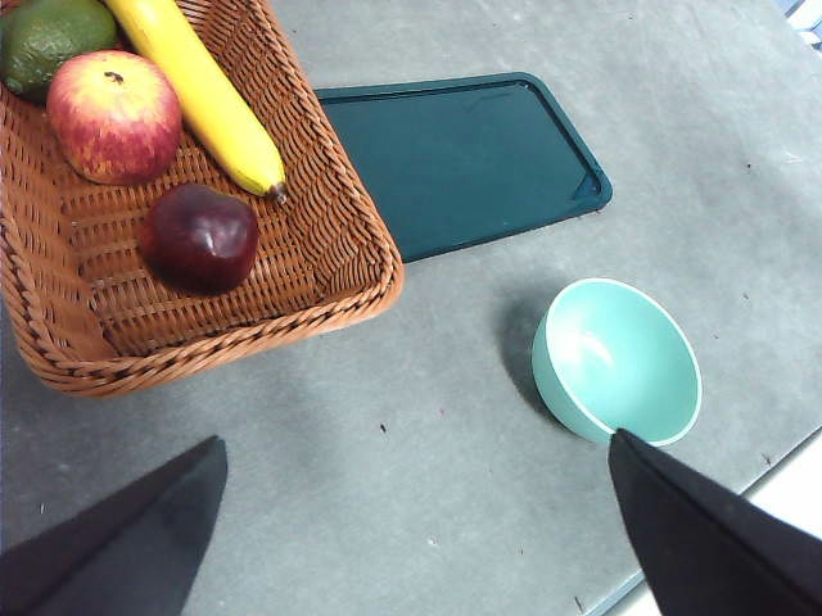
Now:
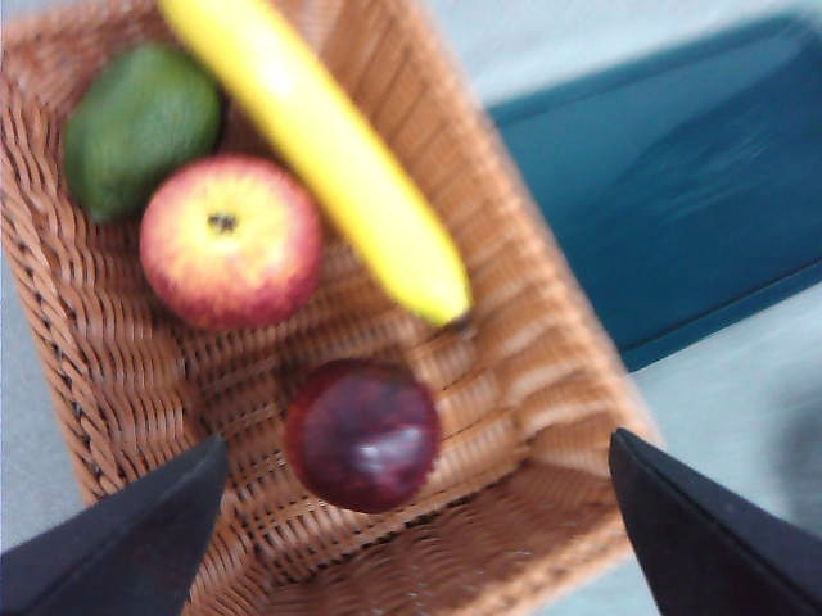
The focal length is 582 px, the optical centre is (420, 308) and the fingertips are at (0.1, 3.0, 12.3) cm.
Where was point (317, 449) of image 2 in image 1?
[167, 222]
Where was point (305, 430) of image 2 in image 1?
[158, 216]
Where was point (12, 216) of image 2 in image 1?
out of view
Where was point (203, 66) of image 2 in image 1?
[108, 2]
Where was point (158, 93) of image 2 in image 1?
[74, 9]
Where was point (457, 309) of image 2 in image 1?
[275, 181]
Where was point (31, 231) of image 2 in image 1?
out of view
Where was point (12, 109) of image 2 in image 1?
out of view
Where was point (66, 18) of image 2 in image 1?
out of view
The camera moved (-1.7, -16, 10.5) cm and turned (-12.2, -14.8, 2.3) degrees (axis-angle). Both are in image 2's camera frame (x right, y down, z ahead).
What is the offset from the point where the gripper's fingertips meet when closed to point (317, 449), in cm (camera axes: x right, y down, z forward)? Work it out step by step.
Match in image 1: (167, 222)
Lens distortion: small
Corrected for the turn = (167, 222) rotated by (12.2, 14.8, -2.3) degrees = (318, 108)
Shift in y = 108 - 449 = -341 px
Pixels from centre = 108 - 308 = -200 px
Depth = (focal length * move down - pixels from centre * move ahead) / shift = (582 * (-16) - (-200) * 10.5) / (-341) = (-9312 - (-2100)) / (-341) = -7212 / (-341) = 21.1 cm
Right of the camera = (x - centre x) * depth / focal length = (317 - 420) * 21.1 / 582 = -3.7 cm
Down from the camera = (y - centre y) * depth / focal length = (449 - 308) * 21.1 / 582 = 5.1 cm
Offset = (right, down, depth) - fingertips = (-3.7, 5.1, 21.1) - (0.1, 3.0, 12.3) = (-3.8, 2.1, 8.8) cm
Between the fingers? no
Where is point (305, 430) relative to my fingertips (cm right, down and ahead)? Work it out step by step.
Match in image 1: (158, 216)
Lens distortion: small
Corrected for the turn = (158, 216) rotated by (12.2, 14.8, -2.3) degrees = (309, 103)
Shift in y = 103 - 430 = -327 px
Pixels from centre = 103 - 308 = -205 px
Depth = (focal length * move down - pixels from centre * move ahead) / shift = (582 * (-16) - (-205) * 10.5) / (-327) = (-9312 - (-2152.5)) / (-327) = -7159.5 / (-327) = 21.9 cm
Right of the camera = (x - centre x) * depth / focal length = (305 - 420) * 21.9 / 582 = -4.3 cm
Down from the camera = (y - centre y) * depth / focal length = (430 - 308) * 21.9 / 582 = 4.6 cm
Offset = (right, down, depth) - fingertips = (-4.3, 4.6, 21.9) - (0.1, 3.0, 12.3) = (-4.4, 1.6, 9.6) cm
Between the fingers? no
